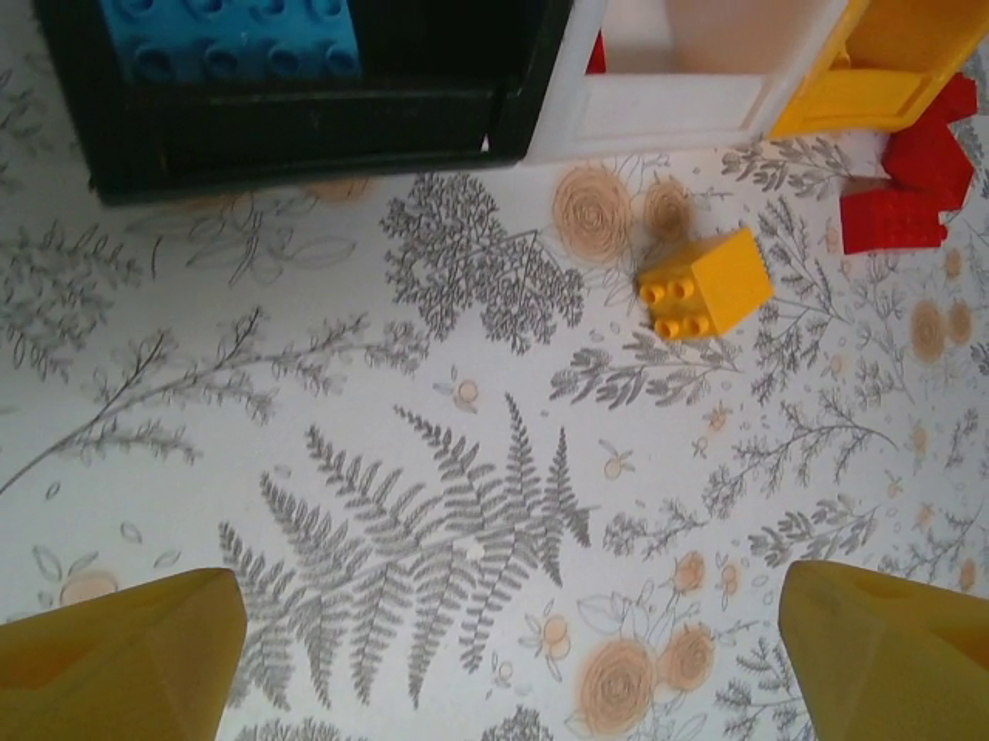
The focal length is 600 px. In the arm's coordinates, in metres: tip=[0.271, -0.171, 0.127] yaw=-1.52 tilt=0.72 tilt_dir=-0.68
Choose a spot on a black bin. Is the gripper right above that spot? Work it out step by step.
Black bin: pixel (309, 130)
Spot straight below the gripper: (330, 499)
Gap right in the picture ≈ -0.016 m
Gap up in the picture ≈ 0.100 m
Picture right, in the arm's axes = (cos(yaw), sin(yaw)) = (cos(-1.52), sin(-1.52)) = (0.051, -0.999)
Picture up, in the arm's axes = (-sin(yaw), cos(yaw)) = (0.999, 0.051)
Move = gap right × picture right + gap up × picture up = -0.016 × (0.051, -0.999) + 0.100 × (0.999, 0.051) = (0.099, 0.021) m
Target = tip + move = (0.271, -0.171) + (0.099, 0.021) = (0.370, -0.150) m
Distance to move = √(0.099² + 0.021²) = 0.101 m
Lined up (within 0.02 m)? 0.101 ≥ 0.02, so no
